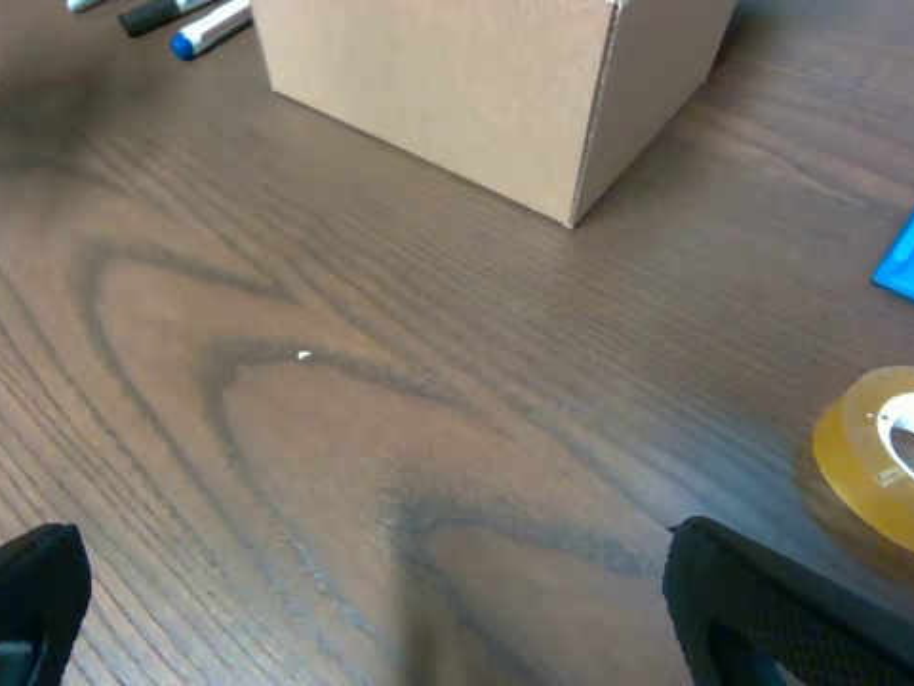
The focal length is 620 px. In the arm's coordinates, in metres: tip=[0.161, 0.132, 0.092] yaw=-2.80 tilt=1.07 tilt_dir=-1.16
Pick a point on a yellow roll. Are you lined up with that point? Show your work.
Yellow roll: pixel (911, 399)
Going straight down, the gripper lands at: (411, 673)
Error right in the picture ≈ 0.160 m
Error up in the picture ≈ 0.071 m
Picture right, in the arm's axes = (cos(yaw), sin(yaw)) = (cos(-2.80), sin(-2.80)) = (-0.942, -0.335)
Picture up, in the arm's axes = (-sin(yaw), cos(yaw)) = (0.335, -0.942)
Move = error right × picture right + error up × picture up = 0.160 × (-0.942, -0.335) + 0.071 × (0.335, -0.942) = (-0.127, -0.120) m
Goal = tip + move = (0.161, 0.132) + (-0.127, -0.120) = (0.034, 0.012) m
Distance to move = √((-0.127)² + (-0.120)²) = 0.175 m
Lined up (within 0.02 m)? 0.175 ≥ 0.02, so no
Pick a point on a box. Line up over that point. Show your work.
Box: pixel (524, 92)
Going straight down, the gripper lands at: (411, 673)
Error right in the picture ≈ 0.053 m
Error up in the picture ≈ 0.186 m
Picture right, in the arm's axes = (cos(yaw), sin(yaw)) = (cos(-2.80), sin(-2.80)) = (-0.942, -0.335)
Picture up, in the arm's axes = (-sin(yaw), cos(yaw)) = (0.335, -0.942)
Move = error right × picture right + error up × picture up = 0.053 × (-0.942, -0.335) + 0.186 × (0.335, -0.942) = (0.012, -0.193) m
Goal = tip + move = (0.161, 0.132) + (0.012, -0.193) = (0.173, -0.061) m
Distance to move = √(0.012² + (-0.193)²) = 0.193 m
Lined up to begin with (within 0.02 m)? 0.193 ≥ 0.02, so no
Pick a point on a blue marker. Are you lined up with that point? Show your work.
Blue marker: pixel (195, 46)
Going straight down, the gripper lands at: (411, 673)
Error right in the picture ≈ -0.120 m
Error up in the picture ≈ 0.338 m
Picture right, in the arm's axes = (cos(yaw), sin(yaw)) = (cos(-2.80), sin(-2.80)) = (-0.942, -0.335)
Picture up, in the arm's axes = (-sin(yaw), cos(yaw)) = (0.335, -0.942)
Move = error right × picture right + error up × picture up = -0.120 × (-0.942, -0.335) + 0.338 × (0.335, -0.942) = (0.226, -0.278) m
Goal = tip + move = (0.161, 0.132) + (0.226, -0.278) = (0.387, -0.146) m
Distance to move = √(0.226² + (-0.278)²) = 0.358 m
Lined up (within 0.02 m)? 0.358 ≥ 0.02, so no
